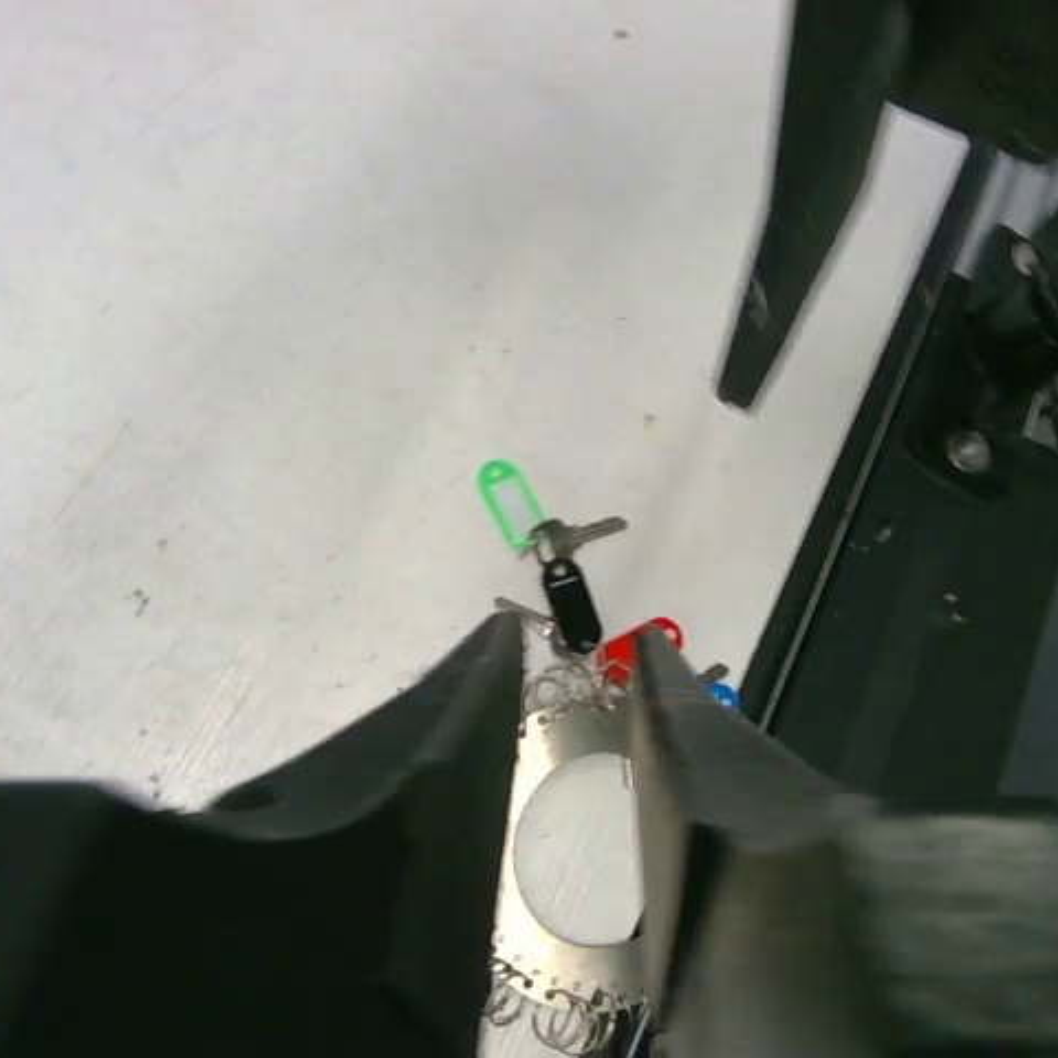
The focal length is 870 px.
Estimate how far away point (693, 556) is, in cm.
45.8
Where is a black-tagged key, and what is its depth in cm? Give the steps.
Position in the image: (567, 589)
Edges: (554, 558), (589, 651)
Apparent span = √((589 - 554)² + (651 - 558)²) = 99 px
Real span ≈ 4.9 cm
Depth = focal length · real span / apparent span = 870 · 4.9 / 99 = 43.1 cm
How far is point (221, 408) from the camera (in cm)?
40.5
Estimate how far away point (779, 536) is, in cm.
47.7
